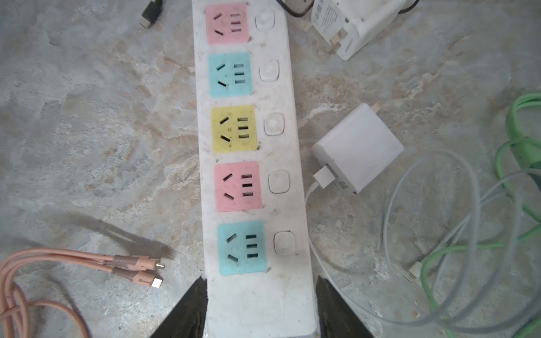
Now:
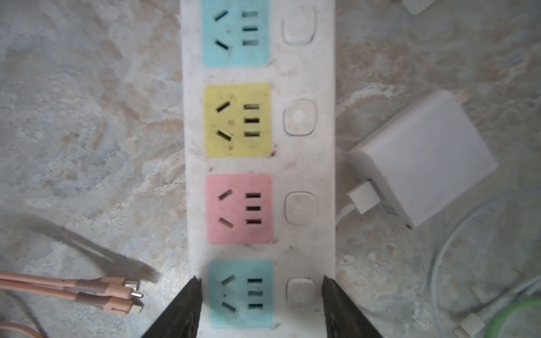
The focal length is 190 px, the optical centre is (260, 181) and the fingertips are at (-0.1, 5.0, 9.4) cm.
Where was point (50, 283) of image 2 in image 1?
[94, 257]
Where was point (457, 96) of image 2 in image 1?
[373, 107]
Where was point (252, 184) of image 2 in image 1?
[246, 169]
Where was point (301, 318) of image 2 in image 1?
[286, 262]
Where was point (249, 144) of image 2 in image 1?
[242, 143]
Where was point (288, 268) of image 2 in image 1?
[273, 225]
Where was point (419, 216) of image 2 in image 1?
[359, 184]
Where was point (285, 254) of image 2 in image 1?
[271, 215]
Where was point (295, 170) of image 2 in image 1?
[273, 157]
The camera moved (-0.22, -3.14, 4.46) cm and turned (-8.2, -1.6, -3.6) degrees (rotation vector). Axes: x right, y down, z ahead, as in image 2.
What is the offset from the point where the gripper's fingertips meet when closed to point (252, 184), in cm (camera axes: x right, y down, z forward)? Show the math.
Same point in image 1: (246, 169)
Lens distortion: small
With the camera's turn undone = (246, 169) rotated by (8.2, 1.6, 3.6) degrees = (253, 141)
Disparity in y = 141 − 184 = -43 px
Pixels from centre = 141 − 181 = -40 px
Depth = (focal length × move down − pixels from centre × move ahead) / disparity = (190 × (-3.14) − (-40) × 4.46) / (-43) = (-596.6 − (-178.4)) / (-43) = -418.2 / (-43) = 9.7 cm
Right of the camera = (x − centre x) × depth / focal length = (252 − 260) × 9.7 / 190 = -0.4 cm
Down from the camera = (y − centre y) × depth / focal length = (184 − 181) × 9.7 / 190 = 0.2 cm
From the fingertips = (right, down, depth) − fingertips = (-0.4, 0.2, 9.7) − (-0.1, 5.0, 9.4) = (-0.3, -4.8, 0.3) cm
Would the fingertips close on that exact spot? no
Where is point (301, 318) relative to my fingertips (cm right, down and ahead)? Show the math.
Same point in image 1: (286, 262)
Lens distortion: small
With the camera's turn undone = (286, 262) rotated by (8.2, 1.6, 3.6) degrees = (286, 233)
Disparity in y = 233 − 318 = -85 px
Pixels from centre = 233 − 181 = 52 px
Depth = (focal length × move down − pixels from centre × move ahead) / disparity = (190 × (-3.14) − 52 × 4.46) / (-85) = (-596.6 − 231.92) / (-85) = -828.52 / (-85) = 9.7 cm
Right of the camera ≈ 2.1 cm
Down from the camera ≈ 6.6 cm
From the fingertips = (right, down, depth) − fingertips = (2.1, 6.6, 9.7) − (-0.1, 5.0, 9.4) = (2.2, 1.6, 0.3) cm
Would the fingertips close on that exact spot? maybe
